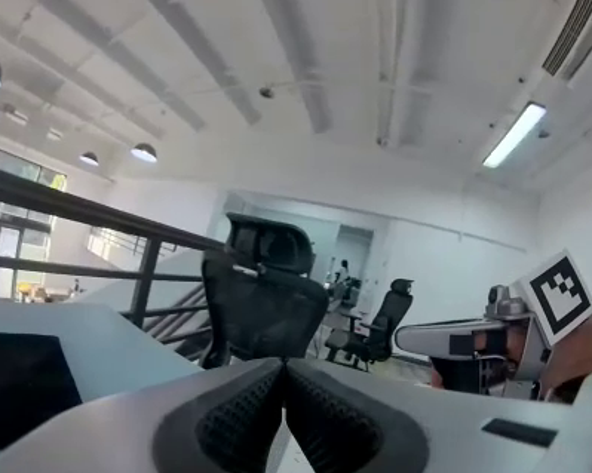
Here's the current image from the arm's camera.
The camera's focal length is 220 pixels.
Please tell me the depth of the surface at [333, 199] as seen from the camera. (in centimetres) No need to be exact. Approximately 387 cm.
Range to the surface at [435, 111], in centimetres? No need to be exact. Approximately 273 cm.
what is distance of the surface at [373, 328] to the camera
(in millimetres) Approximately 1946 mm.
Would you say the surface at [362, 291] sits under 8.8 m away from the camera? Yep.
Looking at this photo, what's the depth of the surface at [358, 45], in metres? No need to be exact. Approximately 2.22 m.
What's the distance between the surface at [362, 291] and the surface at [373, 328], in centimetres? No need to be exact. Approximately 281 cm.
